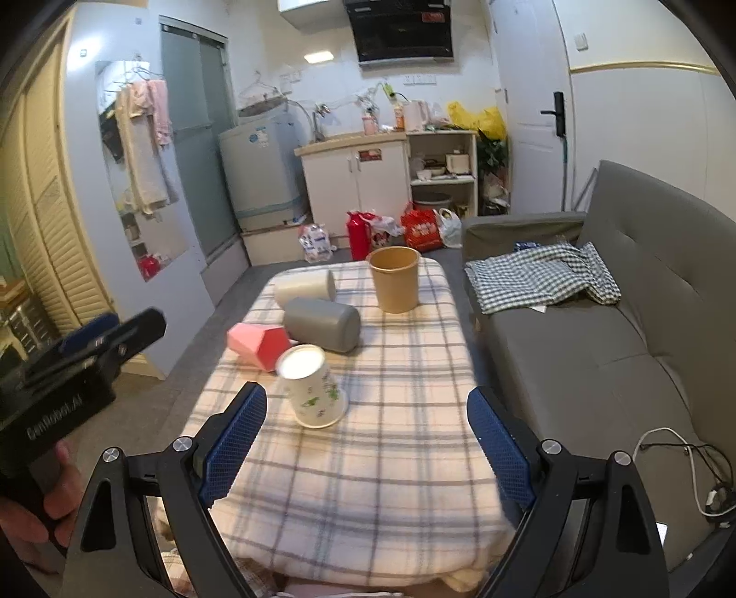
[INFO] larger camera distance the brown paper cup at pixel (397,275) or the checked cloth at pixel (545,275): The checked cloth
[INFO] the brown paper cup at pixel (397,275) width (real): 7.1 centimetres
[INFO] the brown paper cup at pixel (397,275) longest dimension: 11.9 centimetres
